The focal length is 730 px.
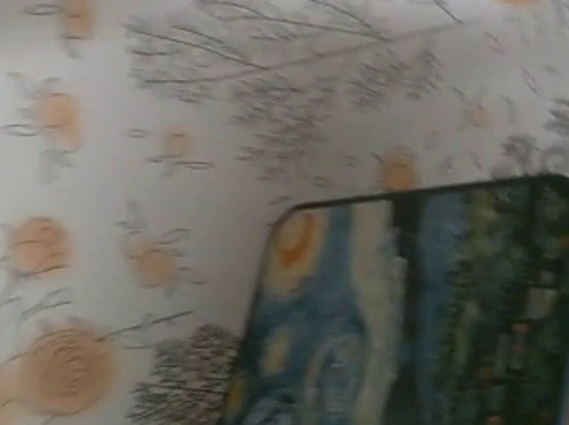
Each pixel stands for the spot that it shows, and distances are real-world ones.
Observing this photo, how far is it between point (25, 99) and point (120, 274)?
0.212 feet

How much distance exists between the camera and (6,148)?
0.220 m

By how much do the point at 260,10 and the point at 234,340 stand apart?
11.9 centimetres

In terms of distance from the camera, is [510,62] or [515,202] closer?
[515,202]

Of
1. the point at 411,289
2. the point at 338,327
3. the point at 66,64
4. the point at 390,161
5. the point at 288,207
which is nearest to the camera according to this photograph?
the point at 411,289

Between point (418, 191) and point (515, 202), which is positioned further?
point (418, 191)

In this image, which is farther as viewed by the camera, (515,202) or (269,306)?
(269,306)

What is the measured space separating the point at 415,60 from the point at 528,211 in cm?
14.9

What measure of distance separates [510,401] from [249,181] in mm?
131

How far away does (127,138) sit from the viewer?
0.783ft

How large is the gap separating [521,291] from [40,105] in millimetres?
153

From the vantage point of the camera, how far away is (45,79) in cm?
22.7

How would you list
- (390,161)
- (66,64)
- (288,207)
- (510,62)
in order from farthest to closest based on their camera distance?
(510,62)
(390,161)
(288,207)
(66,64)

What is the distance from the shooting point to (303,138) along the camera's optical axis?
0.887ft

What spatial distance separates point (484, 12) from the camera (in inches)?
12.44

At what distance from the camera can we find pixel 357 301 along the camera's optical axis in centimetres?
20.2

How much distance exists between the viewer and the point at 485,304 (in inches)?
6.40

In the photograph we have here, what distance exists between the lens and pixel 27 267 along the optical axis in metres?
0.221

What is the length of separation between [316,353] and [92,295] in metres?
0.074

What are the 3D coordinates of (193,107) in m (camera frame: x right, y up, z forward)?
(-0.032, 0.037, 0.251)

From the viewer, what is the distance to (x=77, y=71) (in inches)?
9.14

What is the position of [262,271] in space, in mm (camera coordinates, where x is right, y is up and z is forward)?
(-8, -20, 258)

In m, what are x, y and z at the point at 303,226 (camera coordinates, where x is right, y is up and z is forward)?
(0.006, -0.004, 0.243)
